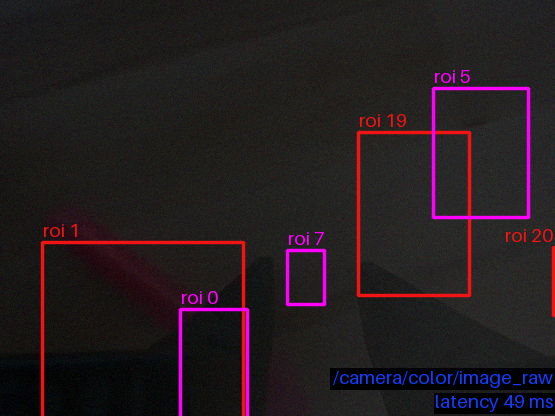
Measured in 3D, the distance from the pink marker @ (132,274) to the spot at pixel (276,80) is seven centimetres.
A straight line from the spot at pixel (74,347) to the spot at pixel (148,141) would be six centimetres long.
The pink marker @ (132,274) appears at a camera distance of ten centimetres.
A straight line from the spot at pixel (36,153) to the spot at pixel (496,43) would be fourteen centimetres long.
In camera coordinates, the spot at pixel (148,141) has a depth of eleven centimetres.
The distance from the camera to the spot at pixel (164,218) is eleven centimetres.
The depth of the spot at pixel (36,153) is ten centimetres.
